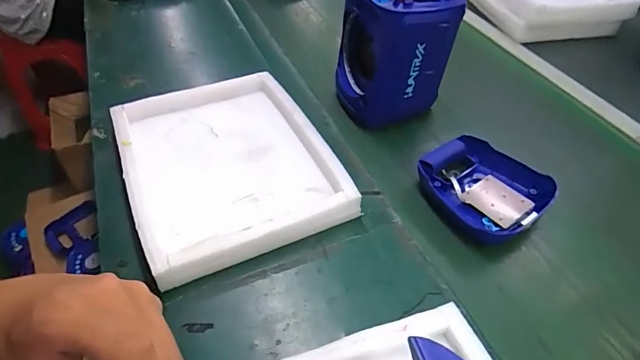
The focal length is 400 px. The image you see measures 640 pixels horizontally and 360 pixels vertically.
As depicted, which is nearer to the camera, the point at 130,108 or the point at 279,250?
the point at 279,250

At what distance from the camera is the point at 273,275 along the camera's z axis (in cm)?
51.9

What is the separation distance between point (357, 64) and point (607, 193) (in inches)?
20.97

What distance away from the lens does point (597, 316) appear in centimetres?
73.3

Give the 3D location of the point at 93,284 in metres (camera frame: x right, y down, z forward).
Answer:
(-0.125, 0.058, 0.224)

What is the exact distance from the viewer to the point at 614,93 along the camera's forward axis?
97.7 centimetres

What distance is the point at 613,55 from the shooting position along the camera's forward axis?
1.015 metres

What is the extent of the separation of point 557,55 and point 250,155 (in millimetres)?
875

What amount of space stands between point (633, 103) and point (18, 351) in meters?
1.183

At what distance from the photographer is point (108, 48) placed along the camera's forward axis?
97.0cm

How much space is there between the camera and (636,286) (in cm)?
71.0

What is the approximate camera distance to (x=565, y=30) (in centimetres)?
101.3

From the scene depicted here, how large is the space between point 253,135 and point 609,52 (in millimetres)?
949

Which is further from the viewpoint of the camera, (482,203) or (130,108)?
(130,108)

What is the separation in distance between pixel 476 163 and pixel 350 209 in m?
0.247

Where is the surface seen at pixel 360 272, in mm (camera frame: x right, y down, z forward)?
(53, 119, 523)

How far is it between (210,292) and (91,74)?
0.581 metres

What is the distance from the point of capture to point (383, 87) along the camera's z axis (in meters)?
0.691

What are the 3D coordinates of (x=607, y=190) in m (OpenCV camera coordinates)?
(0.545, 0.020, 0.767)

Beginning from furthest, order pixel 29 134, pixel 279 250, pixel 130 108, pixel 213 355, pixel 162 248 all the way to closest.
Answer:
pixel 29 134 > pixel 130 108 > pixel 279 250 > pixel 162 248 > pixel 213 355

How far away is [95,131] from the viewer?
68.8 cm

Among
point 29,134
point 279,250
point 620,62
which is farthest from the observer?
point 29,134

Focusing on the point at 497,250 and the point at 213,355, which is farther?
the point at 497,250
